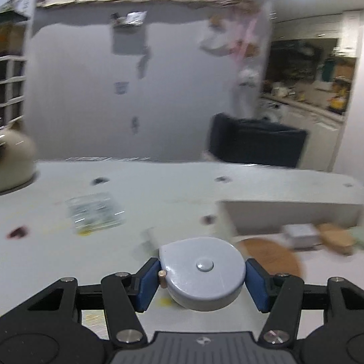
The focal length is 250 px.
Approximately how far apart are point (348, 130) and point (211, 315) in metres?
2.031

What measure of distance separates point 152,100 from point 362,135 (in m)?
1.557

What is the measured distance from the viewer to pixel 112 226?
1.080ft

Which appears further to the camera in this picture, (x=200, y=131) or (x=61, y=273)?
(x=200, y=131)

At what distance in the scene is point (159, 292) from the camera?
23.8 cm

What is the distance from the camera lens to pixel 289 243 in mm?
320

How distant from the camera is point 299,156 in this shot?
83.8cm

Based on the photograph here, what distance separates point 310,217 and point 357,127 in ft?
5.664

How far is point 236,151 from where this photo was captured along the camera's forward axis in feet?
2.534

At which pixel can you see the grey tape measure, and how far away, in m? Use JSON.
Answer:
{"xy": [203, 273], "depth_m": 0.125}

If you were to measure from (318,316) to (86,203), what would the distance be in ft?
1.172

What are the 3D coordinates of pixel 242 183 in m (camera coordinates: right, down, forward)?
(0.127, 0.002, 0.518)

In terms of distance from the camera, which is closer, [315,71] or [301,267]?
[301,267]

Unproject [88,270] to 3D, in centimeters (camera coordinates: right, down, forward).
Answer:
(-10.4, 9.5, 25.0)

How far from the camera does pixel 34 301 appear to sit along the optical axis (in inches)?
2.81

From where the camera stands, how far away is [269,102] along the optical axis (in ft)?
9.331

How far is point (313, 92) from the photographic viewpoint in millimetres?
2639

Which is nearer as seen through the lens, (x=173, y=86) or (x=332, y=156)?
(x=173, y=86)
